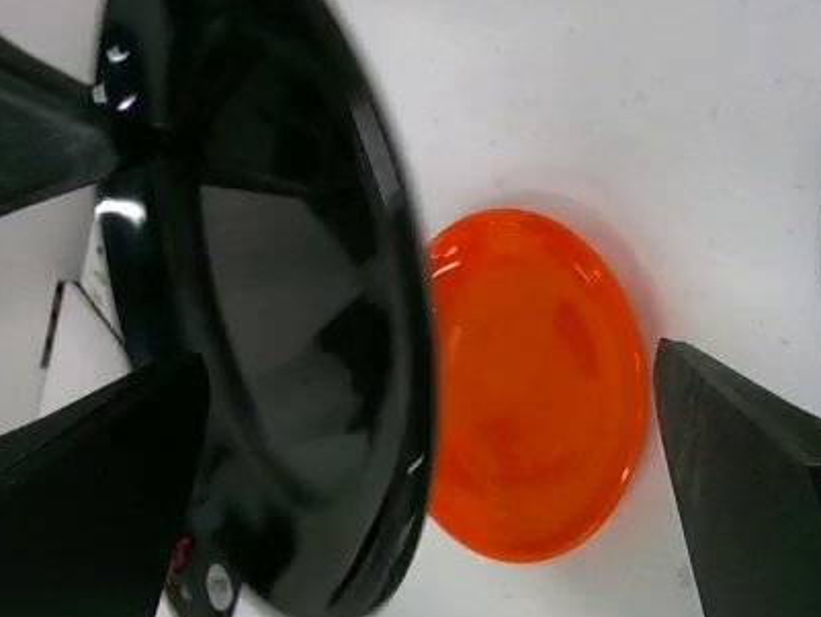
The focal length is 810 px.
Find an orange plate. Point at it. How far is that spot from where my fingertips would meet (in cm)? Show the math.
Where the fingertips would meet: at (430, 365), depth ≈ 14.9 cm
Orange plate: at (539, 341), depth ≈ 34.5 cm
Forward = object depth - fingertip depth = 34.5 - 14.9 = 19.6 cm
Right of the fingertips ≈ 4.0 cm
Down from the fingertips ≈ 1.5 cm
Total distance = √(forward² + right² + down²) = √(19.6² + 4.0² + 1.5²) = 20.1 cm
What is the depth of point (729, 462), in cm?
10.9
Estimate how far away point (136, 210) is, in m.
0.214
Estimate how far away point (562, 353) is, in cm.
33.5
